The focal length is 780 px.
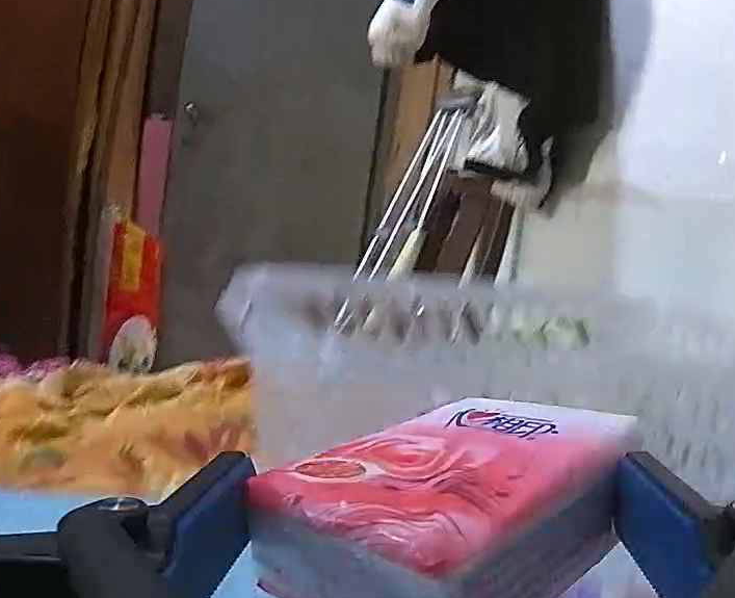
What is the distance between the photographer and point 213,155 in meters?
2.71

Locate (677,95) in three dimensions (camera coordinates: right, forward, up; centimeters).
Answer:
(53.1, 123.1, 35.4)

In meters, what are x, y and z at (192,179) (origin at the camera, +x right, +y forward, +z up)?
(-0.629, 2.707, 0.424)

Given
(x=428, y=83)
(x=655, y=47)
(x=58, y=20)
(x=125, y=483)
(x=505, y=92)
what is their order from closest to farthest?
1. (x=125, y=483)
2. (x=655, y=47)
3. (x=505, y=92)
4. (x=58, y=20)
5. (x=428, y=83)

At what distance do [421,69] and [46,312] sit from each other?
5.054 ft

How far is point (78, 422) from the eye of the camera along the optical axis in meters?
1.12

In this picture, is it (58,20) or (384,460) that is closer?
(384,460)

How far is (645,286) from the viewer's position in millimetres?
1300

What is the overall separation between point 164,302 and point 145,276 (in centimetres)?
18.3

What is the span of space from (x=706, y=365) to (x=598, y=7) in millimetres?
1334

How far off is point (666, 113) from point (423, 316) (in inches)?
39.28

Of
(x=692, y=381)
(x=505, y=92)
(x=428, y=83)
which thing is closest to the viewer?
(x=692, y=381)

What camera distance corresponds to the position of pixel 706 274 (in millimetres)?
1143

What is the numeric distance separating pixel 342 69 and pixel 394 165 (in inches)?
16.40

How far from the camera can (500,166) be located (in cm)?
156.6

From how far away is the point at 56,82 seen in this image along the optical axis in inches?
87.16

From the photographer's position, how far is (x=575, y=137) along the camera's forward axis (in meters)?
1.54

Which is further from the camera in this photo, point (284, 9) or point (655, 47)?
point (284, 9)

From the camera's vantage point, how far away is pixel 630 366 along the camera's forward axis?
0.964 feet

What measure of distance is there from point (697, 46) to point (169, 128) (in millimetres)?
1939

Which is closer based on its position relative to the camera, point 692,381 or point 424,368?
point 424,368

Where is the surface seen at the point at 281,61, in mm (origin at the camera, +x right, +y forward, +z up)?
(-322, 2710, 856)

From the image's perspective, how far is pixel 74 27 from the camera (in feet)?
7.20
